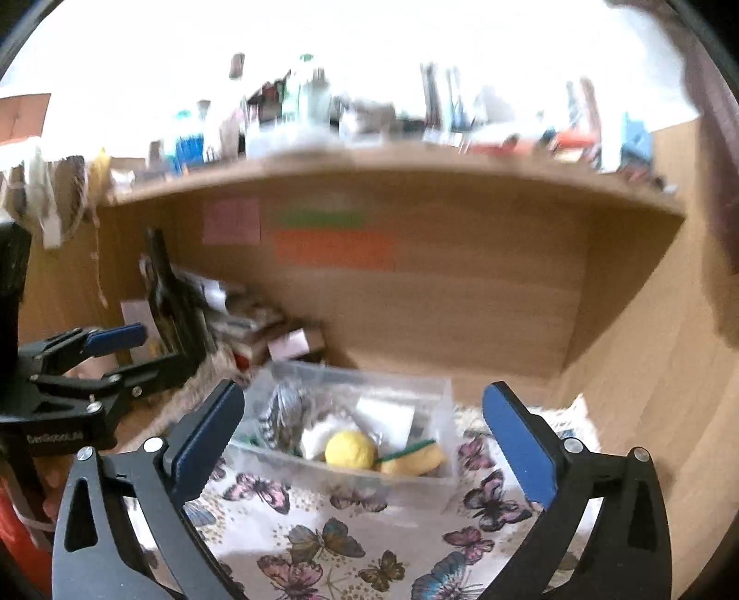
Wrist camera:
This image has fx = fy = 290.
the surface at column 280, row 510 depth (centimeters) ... 24
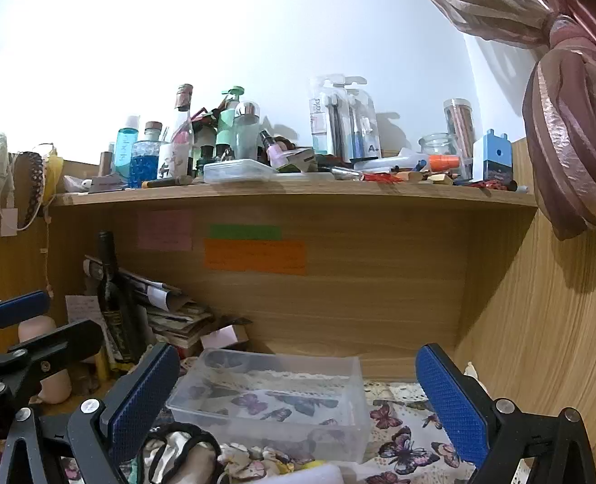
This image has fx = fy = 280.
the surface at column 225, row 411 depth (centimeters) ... 38
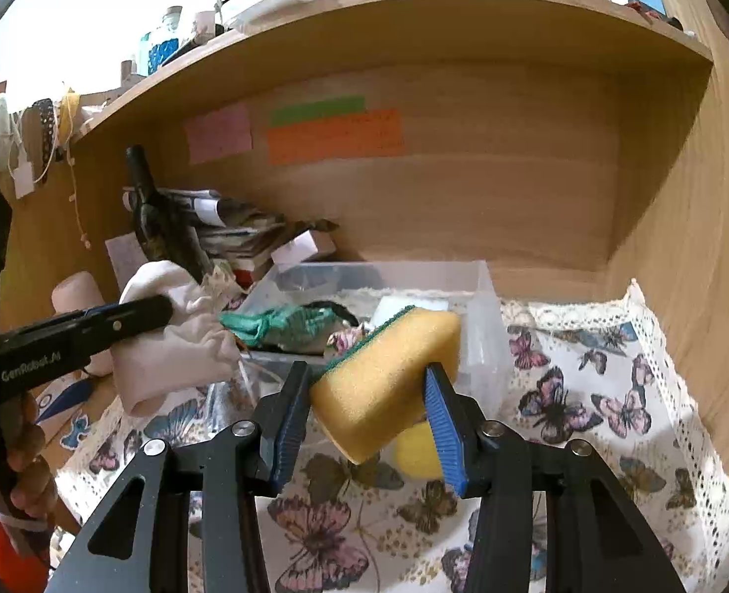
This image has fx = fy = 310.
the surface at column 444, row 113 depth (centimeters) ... 34
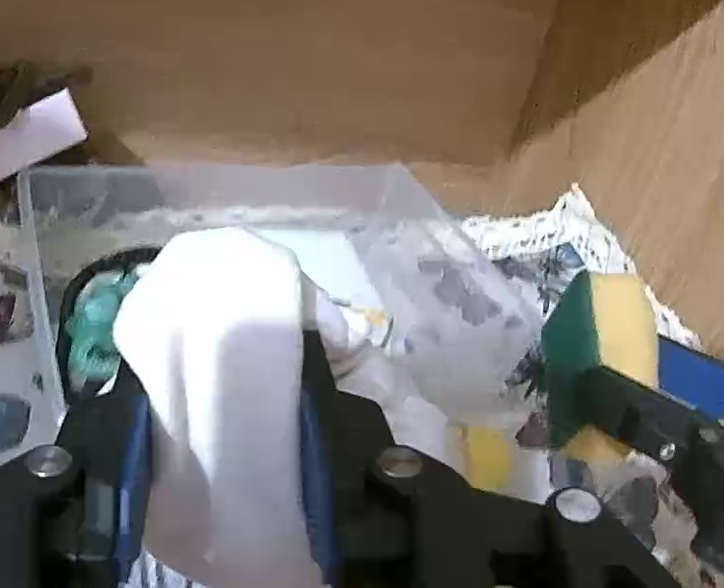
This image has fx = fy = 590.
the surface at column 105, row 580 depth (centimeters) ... 7
